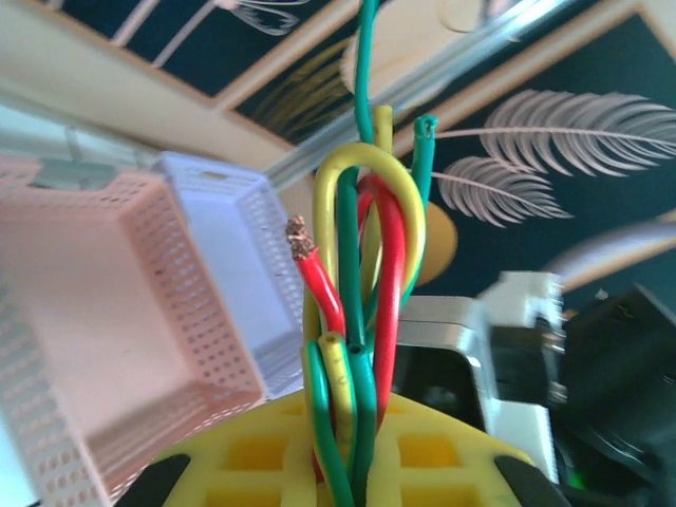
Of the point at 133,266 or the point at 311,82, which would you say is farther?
the point at 311,82

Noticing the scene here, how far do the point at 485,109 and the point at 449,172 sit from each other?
125mm

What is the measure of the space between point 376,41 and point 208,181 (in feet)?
1.13

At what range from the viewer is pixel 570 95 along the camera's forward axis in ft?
2.23

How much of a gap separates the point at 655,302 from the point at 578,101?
628mm

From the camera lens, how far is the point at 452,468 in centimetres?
6.3

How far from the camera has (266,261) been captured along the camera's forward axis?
746 millimetres

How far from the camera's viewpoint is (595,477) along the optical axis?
19.1 centimetres

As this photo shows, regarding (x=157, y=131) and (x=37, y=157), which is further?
(x=157, y=131)

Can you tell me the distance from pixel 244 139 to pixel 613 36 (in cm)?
63.1

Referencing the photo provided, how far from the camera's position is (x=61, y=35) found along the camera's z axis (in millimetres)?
447

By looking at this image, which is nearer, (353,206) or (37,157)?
(353,206)

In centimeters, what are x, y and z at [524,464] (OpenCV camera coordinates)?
(2.8, 3.1, 6.2)

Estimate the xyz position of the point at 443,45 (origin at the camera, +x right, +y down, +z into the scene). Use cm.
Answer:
(19.1, -37.4, 73.9)

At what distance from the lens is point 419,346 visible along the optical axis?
0.377 feet

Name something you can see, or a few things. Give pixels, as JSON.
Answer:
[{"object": "cables", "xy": [359, 275]}]

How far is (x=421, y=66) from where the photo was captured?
0.77 metres

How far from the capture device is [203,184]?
0.64 meters
